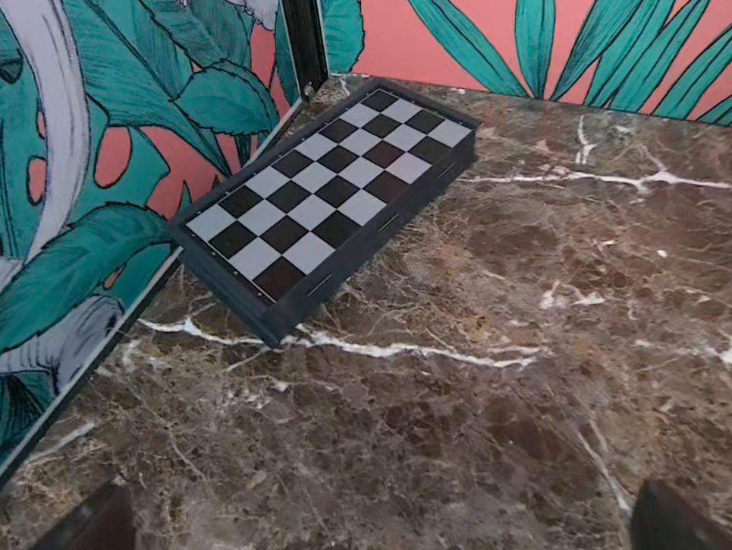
- L/R of the checkered board seen at (331, 194) w.r.t. gripper: left
- the checkered board seen at (331, 194) approach depth from fingertips (inches): 11.9
